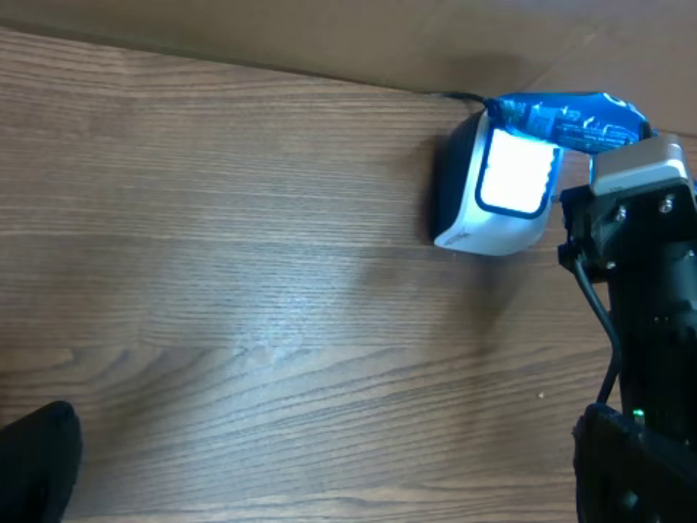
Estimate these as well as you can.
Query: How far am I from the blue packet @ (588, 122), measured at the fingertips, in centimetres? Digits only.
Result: 32.1
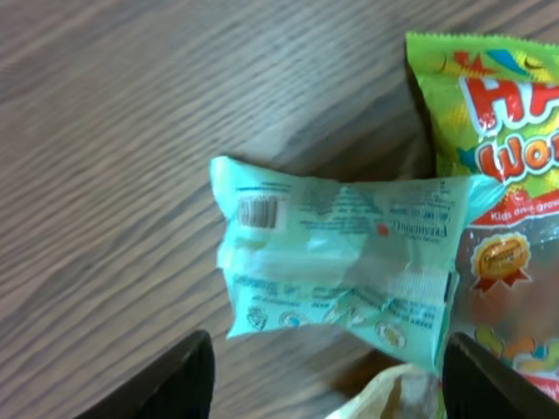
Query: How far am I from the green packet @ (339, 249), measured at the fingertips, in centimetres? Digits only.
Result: 7.3
